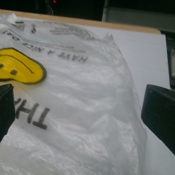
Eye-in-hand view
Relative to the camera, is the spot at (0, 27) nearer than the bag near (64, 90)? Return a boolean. false
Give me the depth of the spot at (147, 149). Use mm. About 181 millimeters.
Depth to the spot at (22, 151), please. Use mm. Around 159 millimeters.
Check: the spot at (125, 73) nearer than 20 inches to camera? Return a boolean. true
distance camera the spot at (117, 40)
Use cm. About 36.8 centimeters.
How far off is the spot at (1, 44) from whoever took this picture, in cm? The depth is 31.4 centimeters.
